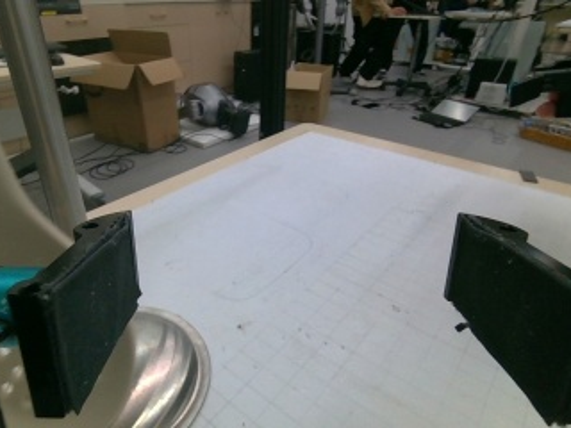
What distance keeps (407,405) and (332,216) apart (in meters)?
0.266

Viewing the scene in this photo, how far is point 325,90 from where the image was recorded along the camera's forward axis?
9.902 feet

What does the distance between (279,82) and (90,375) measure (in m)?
1.652

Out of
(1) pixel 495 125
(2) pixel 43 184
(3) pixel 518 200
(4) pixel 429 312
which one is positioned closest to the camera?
(2) pixel 43 184

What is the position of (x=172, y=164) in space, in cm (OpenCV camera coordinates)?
(-66.6, -28.7, 222.2)

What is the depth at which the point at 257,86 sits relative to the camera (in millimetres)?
3329

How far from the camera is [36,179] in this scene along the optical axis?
6.394 feet

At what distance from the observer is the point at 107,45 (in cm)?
249.7

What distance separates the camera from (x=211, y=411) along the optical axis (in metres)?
0.269

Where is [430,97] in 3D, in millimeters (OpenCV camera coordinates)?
(1347, -1092, 3729)

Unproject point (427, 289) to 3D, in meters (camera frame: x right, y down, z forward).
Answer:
(0.139, 0.075, 0.394)

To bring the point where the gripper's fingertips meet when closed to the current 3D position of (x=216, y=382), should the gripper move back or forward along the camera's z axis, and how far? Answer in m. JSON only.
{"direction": "forward", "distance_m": 0.175}

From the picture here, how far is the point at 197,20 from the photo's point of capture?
10.000 feet

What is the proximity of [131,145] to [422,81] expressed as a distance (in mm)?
3060

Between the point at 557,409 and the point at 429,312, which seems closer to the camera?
the point at 557,409

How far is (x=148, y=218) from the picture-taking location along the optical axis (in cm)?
48.4

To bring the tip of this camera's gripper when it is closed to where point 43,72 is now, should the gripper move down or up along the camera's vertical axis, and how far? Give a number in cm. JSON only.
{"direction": "up", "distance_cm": 7.4}

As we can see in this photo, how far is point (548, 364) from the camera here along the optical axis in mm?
70

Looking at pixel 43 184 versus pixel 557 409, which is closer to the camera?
pixel 557 409

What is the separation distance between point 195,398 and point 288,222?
0.261 m

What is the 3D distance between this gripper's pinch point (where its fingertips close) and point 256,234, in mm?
352

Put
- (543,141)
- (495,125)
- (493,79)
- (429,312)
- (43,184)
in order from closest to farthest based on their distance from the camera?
(43,184) < (429,312) < (543,141) < (495,125) < (493,79)

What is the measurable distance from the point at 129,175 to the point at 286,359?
6.512ft

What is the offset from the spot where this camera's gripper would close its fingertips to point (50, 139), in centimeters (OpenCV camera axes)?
(-11.7, -4.4, 6.9)

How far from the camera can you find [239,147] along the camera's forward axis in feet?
8.170

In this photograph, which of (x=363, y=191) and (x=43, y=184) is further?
(x=363, y=191)

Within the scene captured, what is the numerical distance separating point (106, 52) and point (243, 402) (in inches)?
107.68
